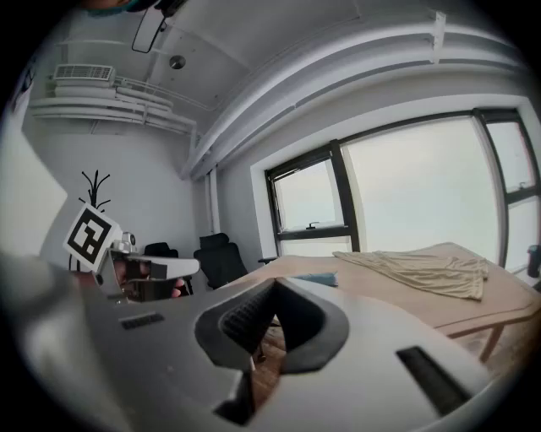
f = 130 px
The camera's distance to pixel (243, 162) is greater than its distance to pixel (271, 260) by 0.4 m.
The additional distance from the camera to pixel (227, 157), beyond pixel (275, 130), is 0.4 m.
Comparing pixel (327, 194) and pixel (182, 115), the more distant object is pixel (182, 115).
In camera coordinates, pixel (232, 183) has a depth of 1.8 m.
